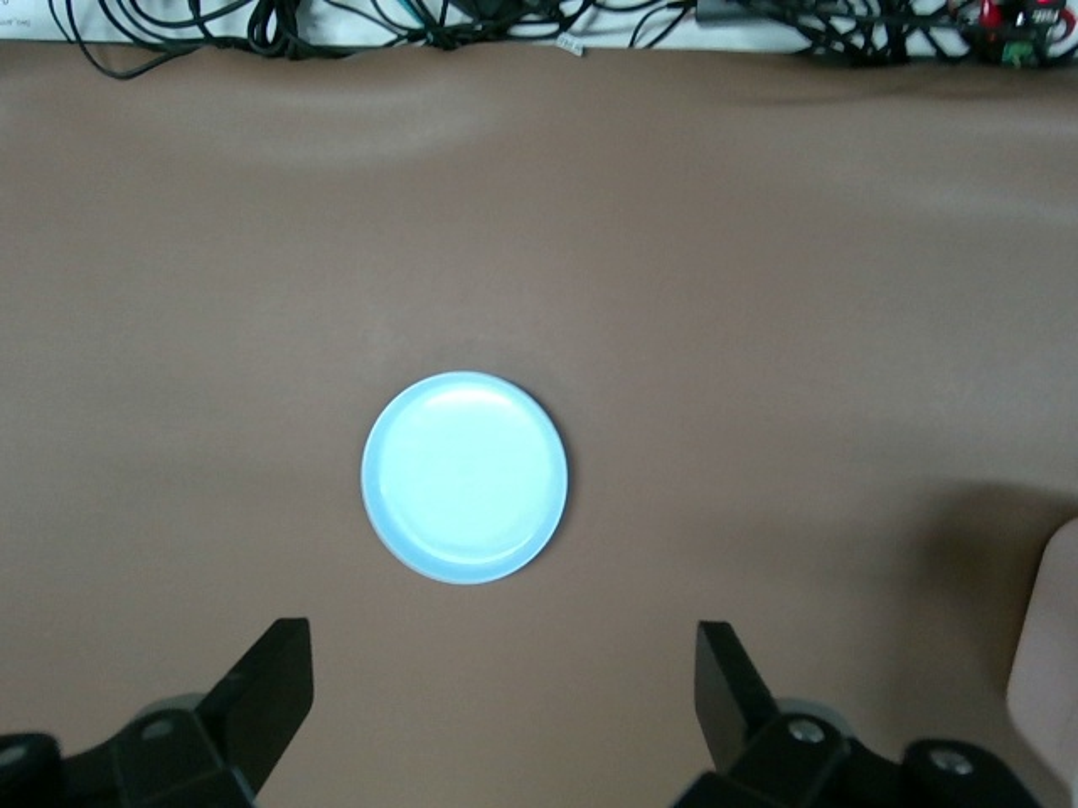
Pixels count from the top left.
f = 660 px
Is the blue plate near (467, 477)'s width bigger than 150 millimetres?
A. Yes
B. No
A

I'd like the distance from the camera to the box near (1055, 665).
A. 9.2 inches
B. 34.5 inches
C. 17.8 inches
C

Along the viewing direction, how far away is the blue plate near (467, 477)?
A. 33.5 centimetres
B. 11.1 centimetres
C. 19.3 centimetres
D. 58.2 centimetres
D

